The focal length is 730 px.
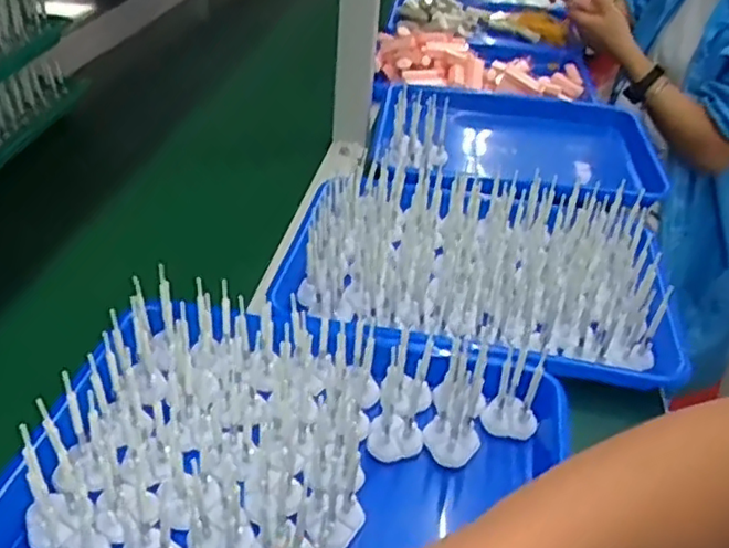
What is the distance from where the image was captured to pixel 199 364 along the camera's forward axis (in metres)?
0.511

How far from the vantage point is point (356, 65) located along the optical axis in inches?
33.72

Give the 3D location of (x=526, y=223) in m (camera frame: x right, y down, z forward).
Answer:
(0.161, -0.050, 0.728)

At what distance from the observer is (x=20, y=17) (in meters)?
0.842

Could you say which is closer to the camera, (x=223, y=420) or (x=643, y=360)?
(x=223, y=420)

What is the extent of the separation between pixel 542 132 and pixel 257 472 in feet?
2.169

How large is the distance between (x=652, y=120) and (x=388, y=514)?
86.2 cm

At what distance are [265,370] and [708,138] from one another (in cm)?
83.9

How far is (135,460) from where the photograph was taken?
0.456 metres

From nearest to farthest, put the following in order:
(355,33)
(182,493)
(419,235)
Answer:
(182,493)
(419,235)
(355,33)

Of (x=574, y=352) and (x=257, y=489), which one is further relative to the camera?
(x=574, y=352)

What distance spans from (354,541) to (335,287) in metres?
0.224

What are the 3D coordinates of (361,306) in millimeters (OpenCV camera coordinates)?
(-2, 27, 600)

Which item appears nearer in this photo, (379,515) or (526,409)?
(379,515)

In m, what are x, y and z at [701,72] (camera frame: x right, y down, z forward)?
(0.480, -0.286, 1.043)

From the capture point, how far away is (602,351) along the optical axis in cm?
56.5

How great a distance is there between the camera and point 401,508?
465 millimetres

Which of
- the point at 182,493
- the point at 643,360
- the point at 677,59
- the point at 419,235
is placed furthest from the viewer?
the point at 677,59

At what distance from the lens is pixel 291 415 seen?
0.488 meters

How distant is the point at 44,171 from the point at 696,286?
3.272 feet

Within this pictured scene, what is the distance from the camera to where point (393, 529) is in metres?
0.453

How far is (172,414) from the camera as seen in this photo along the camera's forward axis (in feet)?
1.569

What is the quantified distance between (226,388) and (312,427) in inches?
2.65
